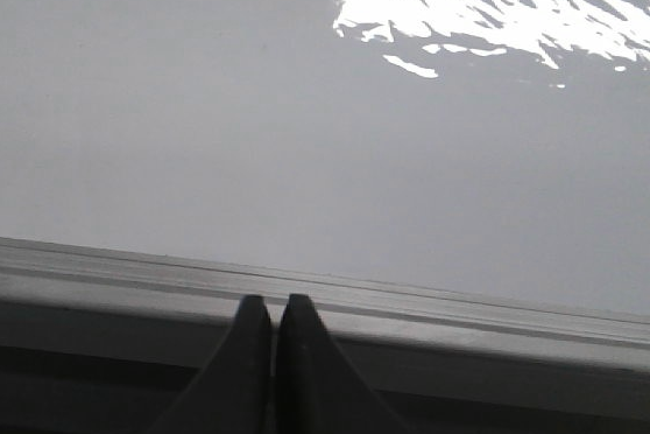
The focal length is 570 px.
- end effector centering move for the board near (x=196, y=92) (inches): 1.1 to the left; 1.0 up
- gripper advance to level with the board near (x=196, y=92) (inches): 4.3
